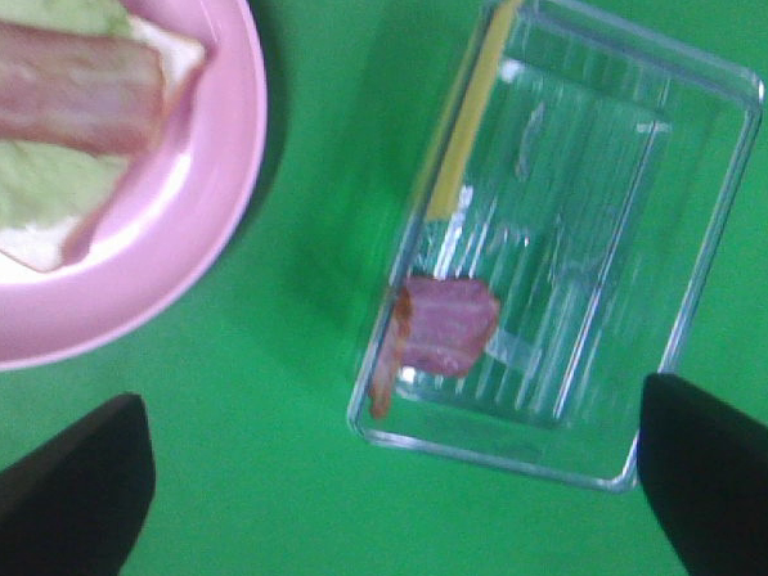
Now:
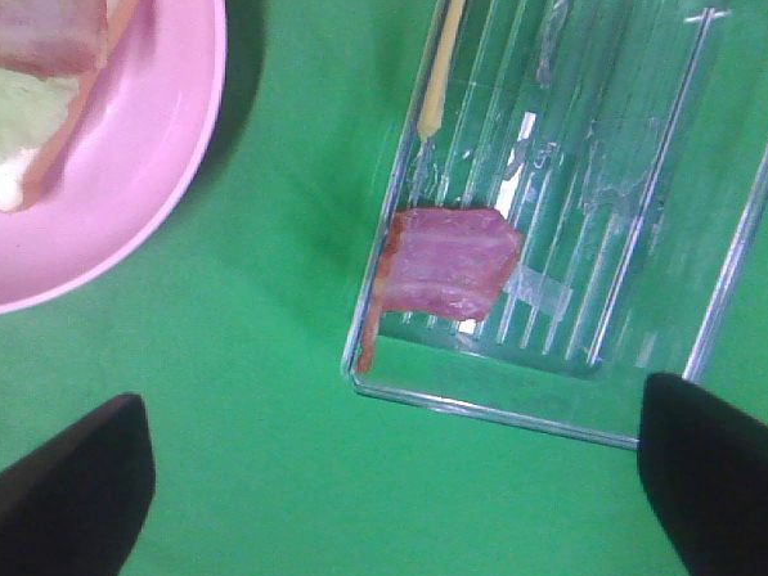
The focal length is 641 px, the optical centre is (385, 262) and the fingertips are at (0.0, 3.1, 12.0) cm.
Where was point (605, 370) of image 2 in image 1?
[568, 422]
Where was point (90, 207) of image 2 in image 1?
[119, 270]
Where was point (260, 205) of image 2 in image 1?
[272, 272]
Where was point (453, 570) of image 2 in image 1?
out of view
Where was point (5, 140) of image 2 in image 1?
[53, 208]
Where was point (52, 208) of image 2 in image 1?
[84, 270]
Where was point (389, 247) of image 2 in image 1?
[398, 310]
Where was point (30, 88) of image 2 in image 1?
[82, 164]
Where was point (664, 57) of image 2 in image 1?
[619, 159]
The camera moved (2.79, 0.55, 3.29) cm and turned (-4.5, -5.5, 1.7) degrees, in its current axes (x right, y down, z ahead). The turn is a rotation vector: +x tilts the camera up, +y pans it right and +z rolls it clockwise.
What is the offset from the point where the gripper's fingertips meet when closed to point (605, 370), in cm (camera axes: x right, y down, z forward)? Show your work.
Match in image 1: (568, 422)
Lens distortion: small
Corrected for the turn = (568, 422) rotated by (4.5, 5.5, -1.7) degrees = (637, 367)
Shift in x = 637 - 605 = 32 px
Pixels from centre = 637 - 385 = 252 px
Depth = (focal length * move right - pixels from centre * move ahead) / shift = (641 * 2.79 - 252 * 3.29) / 32 = (1788.39 - 829.08) / 32 = 959.31 / 32 = 30.0 cm
Right of the camera = (x - centre x) * depth / focal length = (605 - 385) * 30.0 / 641 = 10.3 cm
Down from the camera = (y - centre y) * depth / focal length = (370 - 262) * 30.0 / 641 = 5.1 cm
From the fingertips = (right, down, depth) - fingertips = (10.3, 5.1, 30.0) - (0.0, 3.1, 12.0) = (10.3, 2.0, 18.0) cm
Between the fingers? no
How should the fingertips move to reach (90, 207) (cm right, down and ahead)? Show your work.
Match in image 1: (119, 270)
Lens distortion: small
Corrected for the turn = (119, 270) rotated by (4.5, 5.5, -1.7) degrees = (188, 227)
Shift in x = 188 - 90 = 98 px
Pixels from centre = 188 - 385 = -197 px
Depth = (focal length * move right - pixels from centre * move ahead) / shift = (641 * 2.79 - (-197) * 3.29) / 98 = (1788.39 - (-648.13)) / 98 = 2436.52 / 98 = 24.9 cm
Right of the camera ~ -11.3 cm
Down from the camera ~ -2.1 cm
From the fingertips = (right, down, depth) - fingertips = (-11.3, -2.1, 24.9) - (0.0, 3.1, 12.0) = (-11.3, -5.2, 12.9) cm
Between the fingers? no
